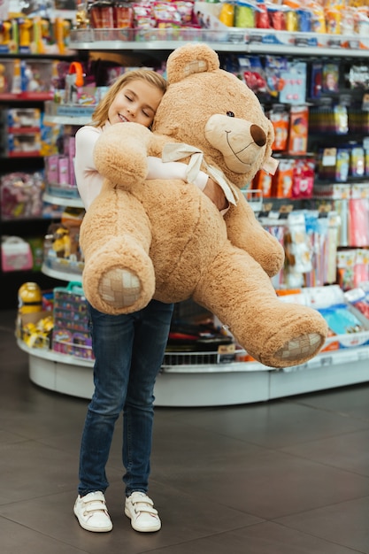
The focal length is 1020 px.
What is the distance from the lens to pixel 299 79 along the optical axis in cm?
503

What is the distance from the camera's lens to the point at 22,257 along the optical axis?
7184 mm

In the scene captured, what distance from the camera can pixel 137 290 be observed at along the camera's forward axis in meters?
2.68

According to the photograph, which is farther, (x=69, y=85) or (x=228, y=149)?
(x=69, y=85)

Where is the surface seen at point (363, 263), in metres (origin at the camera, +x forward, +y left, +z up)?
(5.50, -0.97, 0.07)

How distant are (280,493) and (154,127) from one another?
142cm

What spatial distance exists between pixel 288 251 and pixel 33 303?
4.51 feet

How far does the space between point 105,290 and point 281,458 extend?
1.71 m

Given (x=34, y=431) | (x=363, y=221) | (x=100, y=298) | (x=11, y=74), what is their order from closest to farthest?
(x=100, y=298) < (x=34, y=431) < (x=363, y=221) < (x=11, y=74)

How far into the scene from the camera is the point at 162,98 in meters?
3.21

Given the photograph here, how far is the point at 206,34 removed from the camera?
4.62m

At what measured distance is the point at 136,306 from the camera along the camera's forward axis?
2711 millimetres

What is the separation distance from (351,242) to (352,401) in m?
0.91

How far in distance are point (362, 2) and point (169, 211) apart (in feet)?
10.4

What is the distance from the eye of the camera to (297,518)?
136 inches

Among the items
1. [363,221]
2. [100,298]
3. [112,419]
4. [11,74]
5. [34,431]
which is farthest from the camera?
[11,74]

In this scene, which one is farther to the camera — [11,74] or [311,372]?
[11,74]

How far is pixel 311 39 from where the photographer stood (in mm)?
4957

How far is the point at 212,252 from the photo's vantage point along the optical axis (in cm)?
303

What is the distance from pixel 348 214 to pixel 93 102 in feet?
5.05

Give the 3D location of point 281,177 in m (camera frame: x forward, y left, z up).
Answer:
(5.02, -0.48, 0.49)

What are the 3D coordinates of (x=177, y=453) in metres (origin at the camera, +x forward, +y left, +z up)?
(4.12, 0.03, -0.72)

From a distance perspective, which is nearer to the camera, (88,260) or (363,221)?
(88,260)
